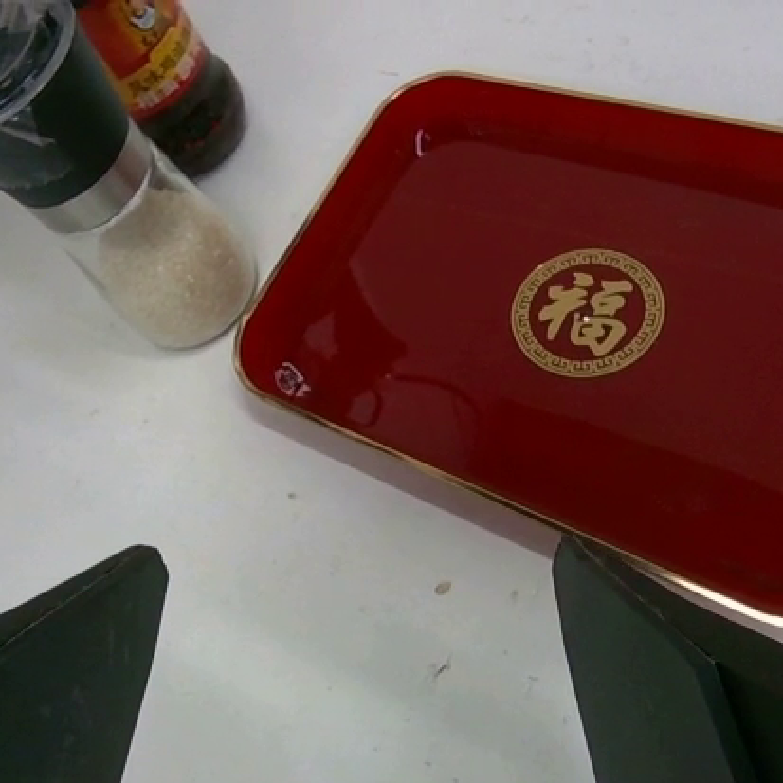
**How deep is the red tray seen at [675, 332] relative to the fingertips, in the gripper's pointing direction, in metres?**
0.124 m

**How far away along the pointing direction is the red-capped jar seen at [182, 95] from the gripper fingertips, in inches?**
10.1 in

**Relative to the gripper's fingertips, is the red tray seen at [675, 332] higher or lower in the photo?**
higher

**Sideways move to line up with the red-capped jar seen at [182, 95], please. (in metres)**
left: 0.082 m

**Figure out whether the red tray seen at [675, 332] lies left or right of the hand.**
right

